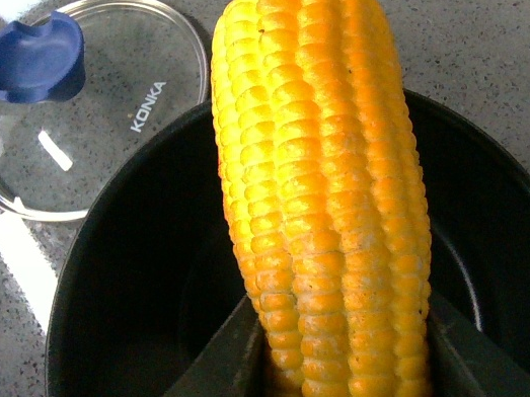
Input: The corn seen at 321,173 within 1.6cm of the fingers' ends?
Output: nope
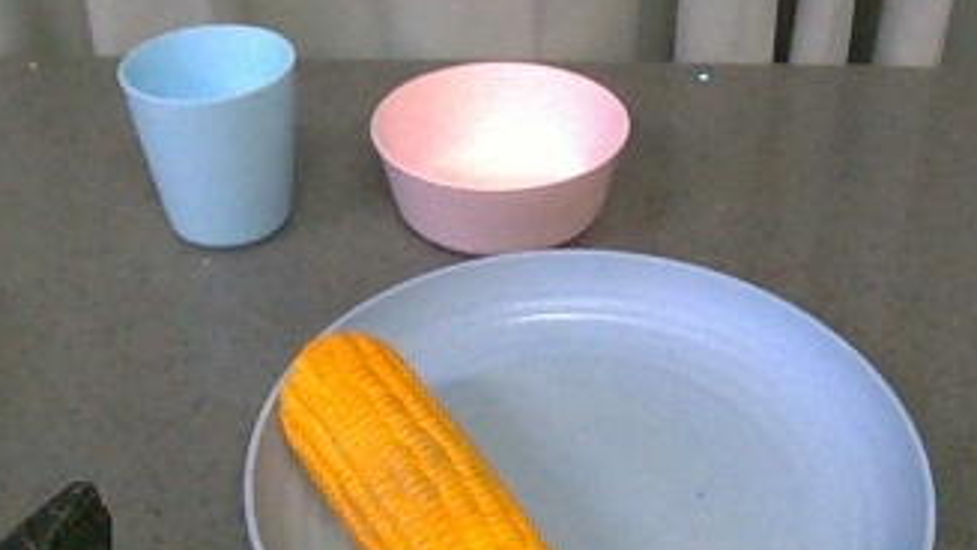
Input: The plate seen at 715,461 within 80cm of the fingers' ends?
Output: yep
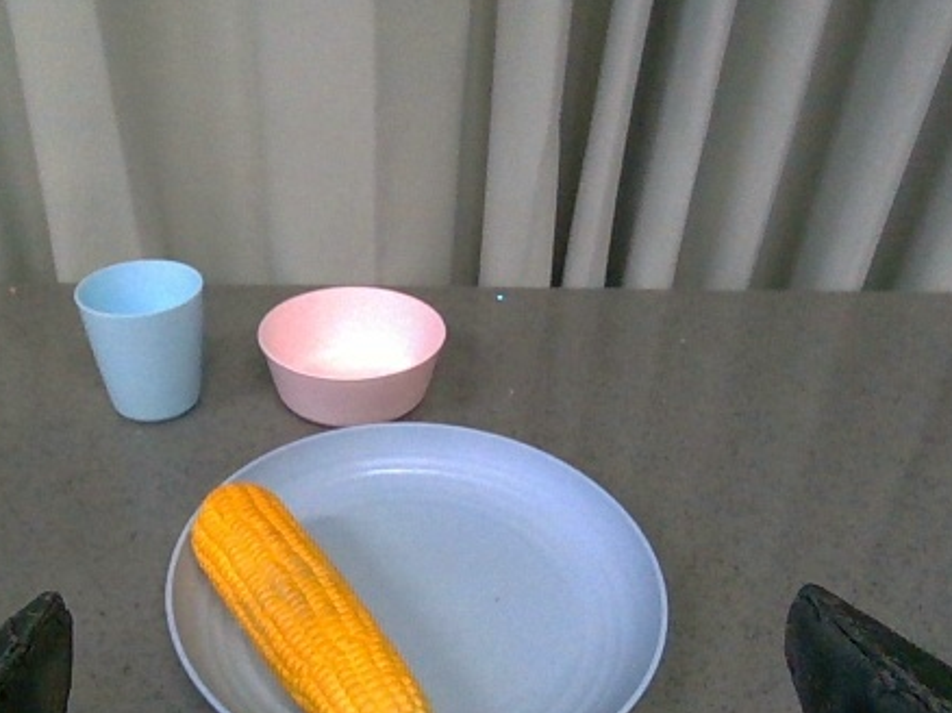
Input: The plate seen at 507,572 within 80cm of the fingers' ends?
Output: yep
